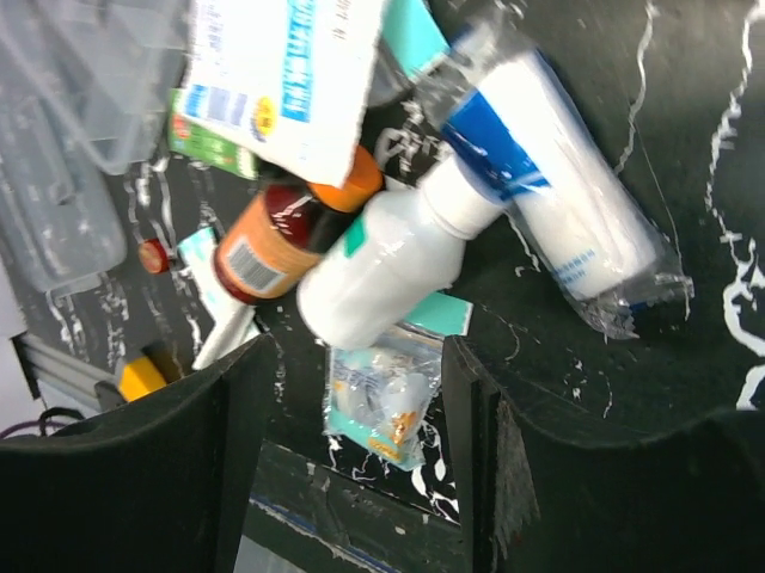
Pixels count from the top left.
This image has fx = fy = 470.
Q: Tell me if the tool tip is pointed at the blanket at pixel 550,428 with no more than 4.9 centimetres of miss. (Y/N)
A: I'd need a view that shows the blanket, and this one doesn't.
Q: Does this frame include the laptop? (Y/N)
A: N
Q: At which pixel can you see any pouch, and how far away, in cm?
A: 377,412, 23.7 centimetres
